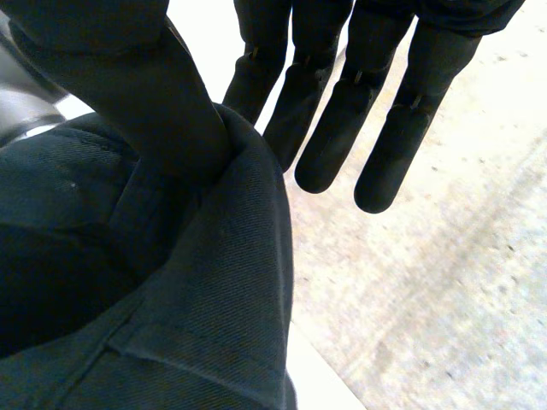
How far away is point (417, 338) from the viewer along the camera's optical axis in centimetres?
66.8

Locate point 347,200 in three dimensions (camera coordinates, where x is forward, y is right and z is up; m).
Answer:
(0.839, 0.191, 0.005)

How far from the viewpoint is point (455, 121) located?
75.6cm

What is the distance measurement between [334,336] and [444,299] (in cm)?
24.7

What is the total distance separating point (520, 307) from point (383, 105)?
1.765 feet

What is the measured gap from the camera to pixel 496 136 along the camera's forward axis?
702 millimetres

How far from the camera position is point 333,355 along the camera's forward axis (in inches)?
29.35

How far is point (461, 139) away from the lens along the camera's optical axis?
0.74m

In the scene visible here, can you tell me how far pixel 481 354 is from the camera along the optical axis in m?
0.60

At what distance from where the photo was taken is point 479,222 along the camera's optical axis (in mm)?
671

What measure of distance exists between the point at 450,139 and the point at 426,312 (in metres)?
0.38

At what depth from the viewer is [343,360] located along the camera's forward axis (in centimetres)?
73.1

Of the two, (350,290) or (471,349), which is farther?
(350,290)

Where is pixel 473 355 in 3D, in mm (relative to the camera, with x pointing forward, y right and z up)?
(612, 372, -282)

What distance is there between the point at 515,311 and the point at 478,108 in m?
0.43

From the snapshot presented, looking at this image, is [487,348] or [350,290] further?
[350,290]

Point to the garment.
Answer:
(172,325)
